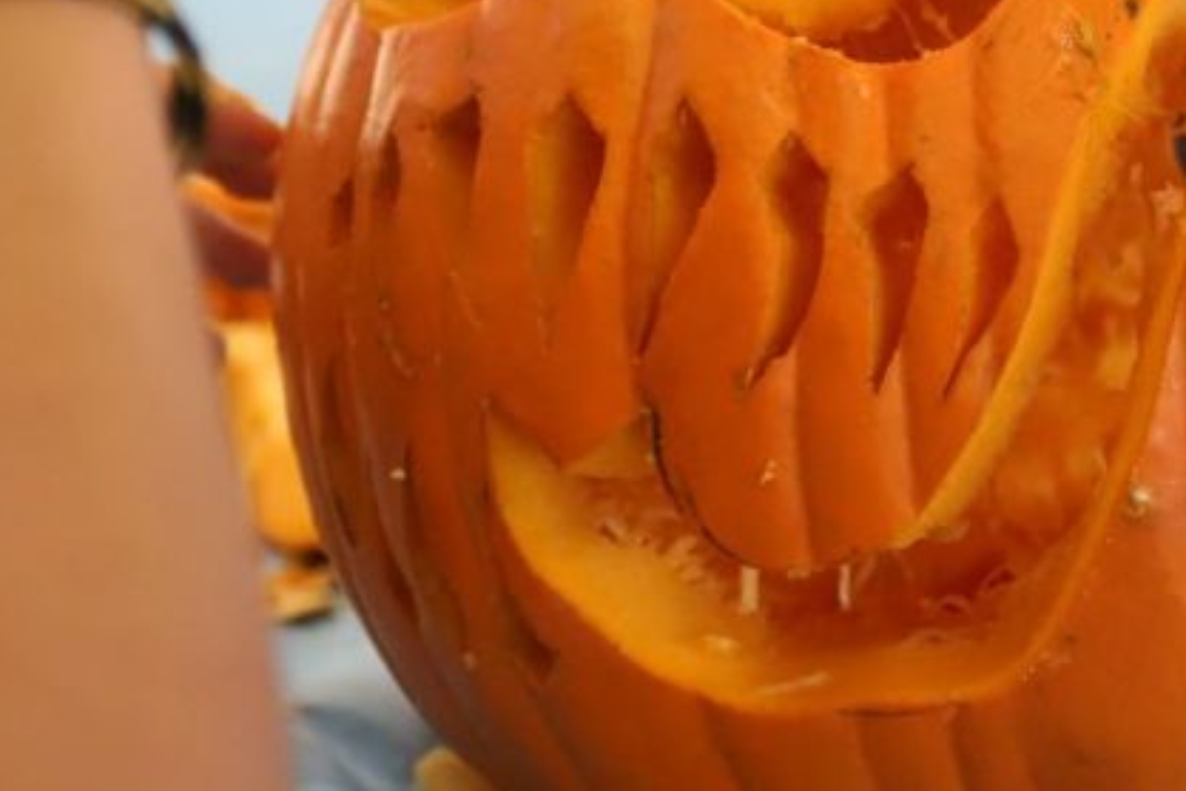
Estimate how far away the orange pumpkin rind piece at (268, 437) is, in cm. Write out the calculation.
Edge pixels: (240, 320), (290, 555)
Real span ≈ 8.5 cm
Apparent span = √((290 - 240)² + (555 - 320)²) = 240 px
Focal length ≈ 2780 px
Distance from the camera = focal length × real span / apparent span = 2780 × 8.5 / 240 = 98.5 cm
